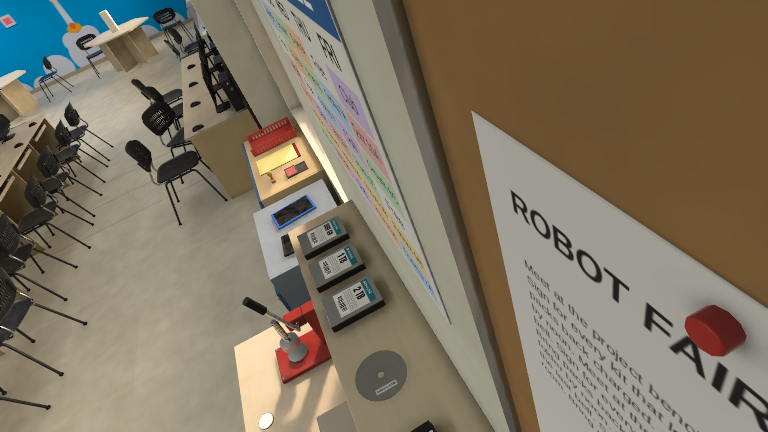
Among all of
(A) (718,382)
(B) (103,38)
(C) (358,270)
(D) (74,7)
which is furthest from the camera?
(D) (74,7)

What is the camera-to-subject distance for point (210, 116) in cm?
420.9

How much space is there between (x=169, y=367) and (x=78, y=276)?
1.975m

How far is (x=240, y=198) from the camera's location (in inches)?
174.69

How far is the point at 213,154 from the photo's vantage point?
4160mm

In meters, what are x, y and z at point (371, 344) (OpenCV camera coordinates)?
(-0.030, 0.303, 1.061)

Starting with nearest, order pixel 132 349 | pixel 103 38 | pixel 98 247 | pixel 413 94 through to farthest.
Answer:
pixel 413 94, pixel 132 349, pixel 98 247, pixel 103 38

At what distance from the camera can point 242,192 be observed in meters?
4.467

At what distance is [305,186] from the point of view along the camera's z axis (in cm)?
280.1

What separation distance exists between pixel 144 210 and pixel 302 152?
9.191 ft

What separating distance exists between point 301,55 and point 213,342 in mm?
2847

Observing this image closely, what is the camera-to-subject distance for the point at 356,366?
40.55 inches

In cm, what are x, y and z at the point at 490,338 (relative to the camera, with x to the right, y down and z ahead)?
(8.1, 9.3, 34.0)

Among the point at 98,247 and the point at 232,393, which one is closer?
the point at 232,393

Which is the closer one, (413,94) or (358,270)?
(413,94)

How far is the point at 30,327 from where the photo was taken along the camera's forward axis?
3951 mm

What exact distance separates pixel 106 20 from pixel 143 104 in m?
3.394

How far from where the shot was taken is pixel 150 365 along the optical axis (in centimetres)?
315.2

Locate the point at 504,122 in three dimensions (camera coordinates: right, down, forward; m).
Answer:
(0.041, -0.032, 0.152)

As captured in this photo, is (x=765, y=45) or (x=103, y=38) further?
(x=103, y=38)

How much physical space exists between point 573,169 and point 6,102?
518.15 inches

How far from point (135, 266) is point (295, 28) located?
13.713ft

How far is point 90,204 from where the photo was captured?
17.879ft
